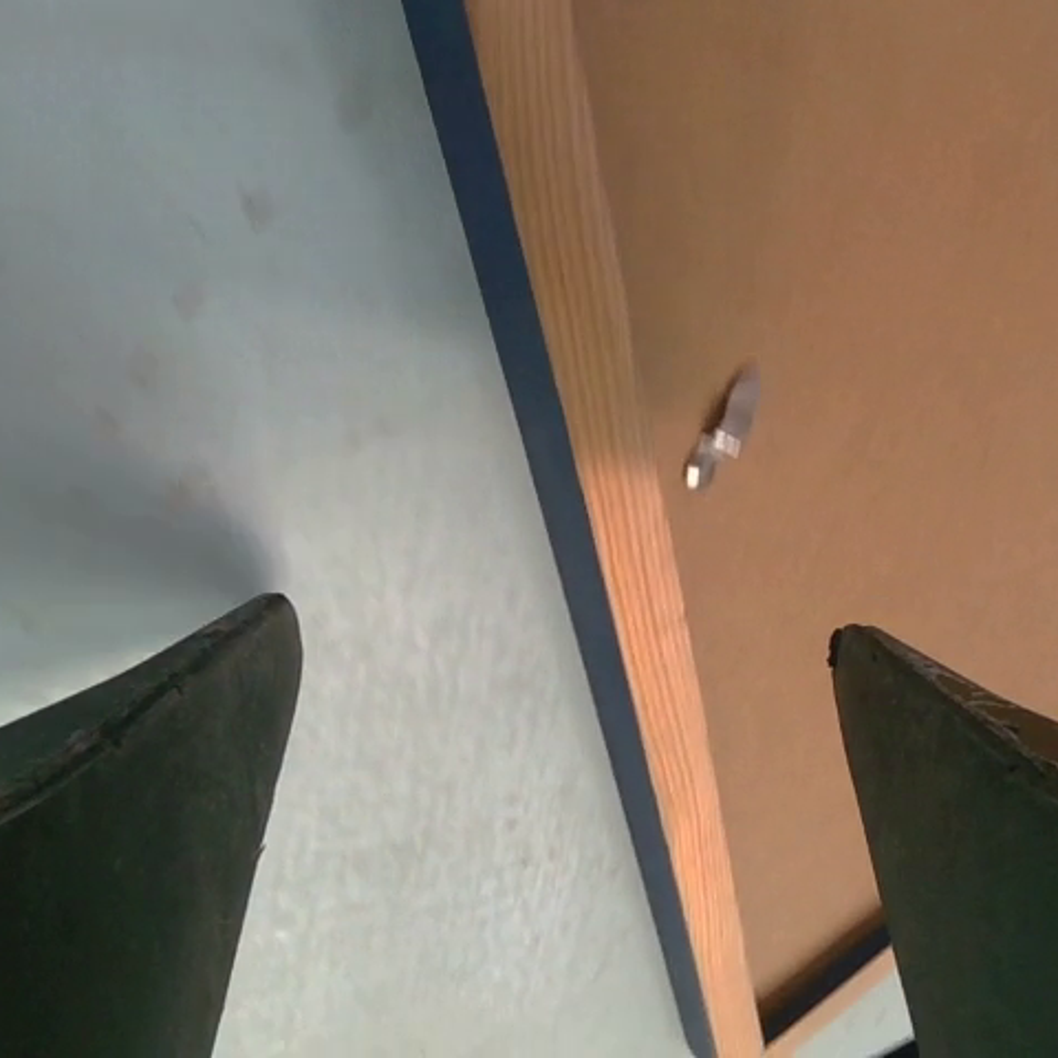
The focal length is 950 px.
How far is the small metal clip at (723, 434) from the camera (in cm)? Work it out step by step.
Actual span ≈ 2.4 cm
Opposite edges: (697, 487), (756, 369)
Span in pixels = √((756 - 697)² + (487 - 369)²) = 132 px
Depth = focal length × actual span / span in pixels = 950 × 2.4 / 132 = 17.3 cm
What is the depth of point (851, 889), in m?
0.284
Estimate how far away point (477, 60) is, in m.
0.124
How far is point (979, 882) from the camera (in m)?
0.097
